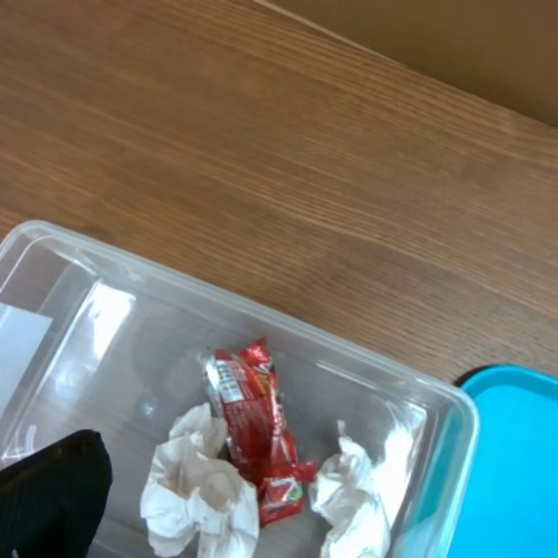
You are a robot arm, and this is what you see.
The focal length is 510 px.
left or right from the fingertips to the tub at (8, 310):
left
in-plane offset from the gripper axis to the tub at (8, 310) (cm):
left by 23, down by 9
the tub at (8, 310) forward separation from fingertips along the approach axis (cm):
22
